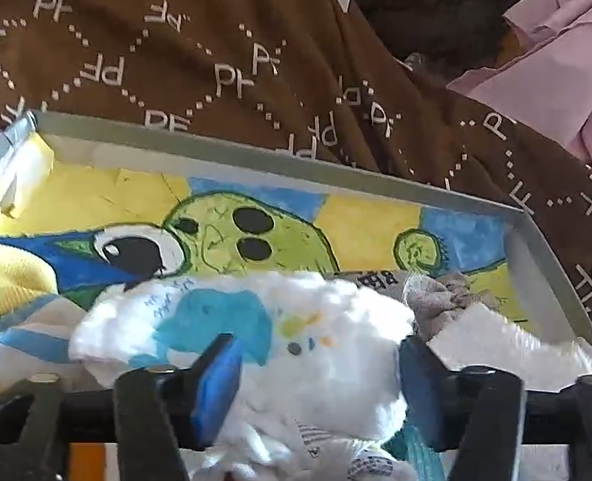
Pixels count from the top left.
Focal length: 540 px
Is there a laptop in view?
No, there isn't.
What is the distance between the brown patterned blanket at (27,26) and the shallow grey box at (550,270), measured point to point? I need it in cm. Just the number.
41.3
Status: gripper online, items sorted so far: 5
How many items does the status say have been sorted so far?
5 items.
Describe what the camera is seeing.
A gripper's dark jaws are in front of a bunched, fluffy white cloth with a teal patch, among other fabrics. Behind it is a grey-rimmed container with a colourful cartoon picture inside. Dark brown fabric with pale lettering lies beyond it.
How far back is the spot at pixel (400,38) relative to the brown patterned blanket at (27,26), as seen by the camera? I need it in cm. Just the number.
28.7
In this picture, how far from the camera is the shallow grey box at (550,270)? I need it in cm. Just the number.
33.3
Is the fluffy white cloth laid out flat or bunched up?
Bunched up.
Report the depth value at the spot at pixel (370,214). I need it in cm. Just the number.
35.7
